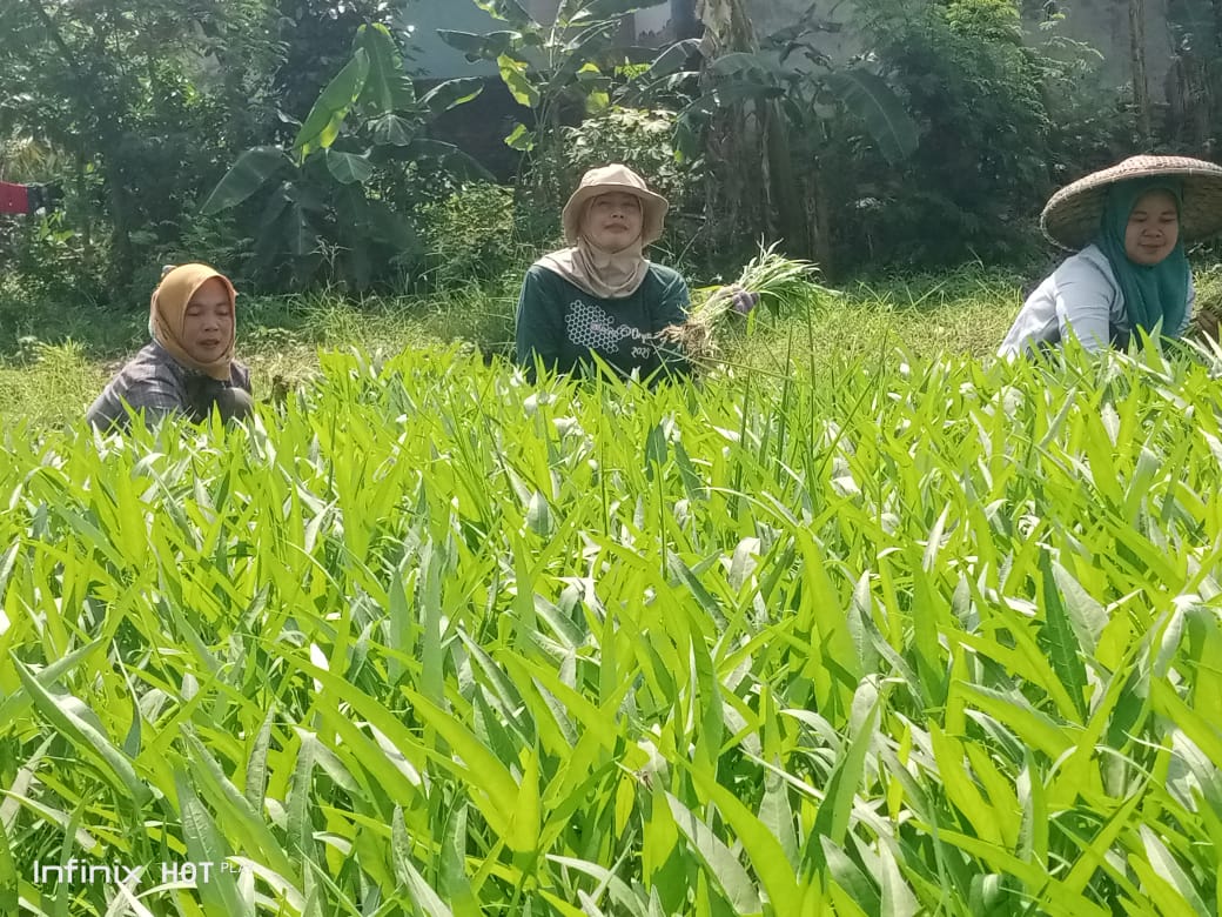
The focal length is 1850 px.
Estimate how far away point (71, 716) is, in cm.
238.9
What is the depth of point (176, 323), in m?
4.701
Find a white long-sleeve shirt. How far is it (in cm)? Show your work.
Pixel: (1079, 308)
Endpoints: (1011, 326), (1192, 286)
Apparent size = √((1192 − 1011)² + (326 − 286)²) = 185 px
True size ≈ 44.2 cm
Distance = focal length × true size ÷ apparent size = 1850 × 44.2 ÷ 185 = 442.0 cm
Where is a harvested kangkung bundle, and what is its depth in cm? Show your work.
Pixel: (740, 303)
Endpoints: (670, 343), (806, 261)
Apparent size = √((806 − 670)² + (343 − 261)²) = 159 px
True size ≈ 41.5 cm
Distance = focal length × true size ÷ apparent size = 1850 × 41.5 ÷ 159 = 482.9 cm
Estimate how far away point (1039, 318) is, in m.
4.479
